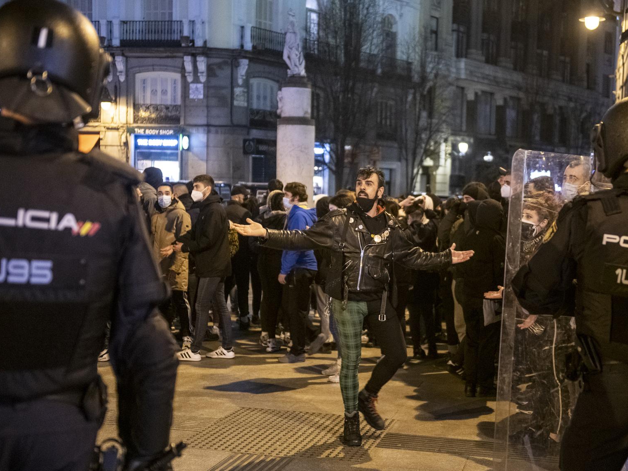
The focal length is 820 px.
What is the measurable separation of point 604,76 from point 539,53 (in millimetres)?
8296

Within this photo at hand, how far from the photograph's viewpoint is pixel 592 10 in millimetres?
15186

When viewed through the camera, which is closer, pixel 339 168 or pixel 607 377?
pixel 607 377

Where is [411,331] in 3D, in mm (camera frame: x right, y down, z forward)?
(1196, 1183, 9995)

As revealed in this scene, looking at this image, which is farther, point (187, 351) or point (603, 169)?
point (187, 351)

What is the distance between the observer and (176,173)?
3410cm

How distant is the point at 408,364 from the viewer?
9.37 meters

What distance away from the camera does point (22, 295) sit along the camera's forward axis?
7.14ft

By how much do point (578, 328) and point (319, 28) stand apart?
3362 cm

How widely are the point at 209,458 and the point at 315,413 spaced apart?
157cm

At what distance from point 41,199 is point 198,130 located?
32.0 m

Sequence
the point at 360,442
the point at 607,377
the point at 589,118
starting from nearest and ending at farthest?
the point at 607,377, the point at 360,442, the point at 589,118

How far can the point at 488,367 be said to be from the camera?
7777 mm

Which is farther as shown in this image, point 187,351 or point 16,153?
point 187,351

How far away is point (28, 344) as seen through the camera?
2174mm

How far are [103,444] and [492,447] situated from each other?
4.31 m

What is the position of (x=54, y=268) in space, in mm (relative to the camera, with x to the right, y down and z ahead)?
(-691, 87, 2213)

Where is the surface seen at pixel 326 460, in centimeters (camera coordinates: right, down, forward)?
(9, 158, 577)

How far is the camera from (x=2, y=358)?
215 cm

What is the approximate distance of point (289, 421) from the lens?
684 centimetres

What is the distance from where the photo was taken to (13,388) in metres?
2.15

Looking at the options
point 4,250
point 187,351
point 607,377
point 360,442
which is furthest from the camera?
point 187,351

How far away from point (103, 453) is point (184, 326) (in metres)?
7.82
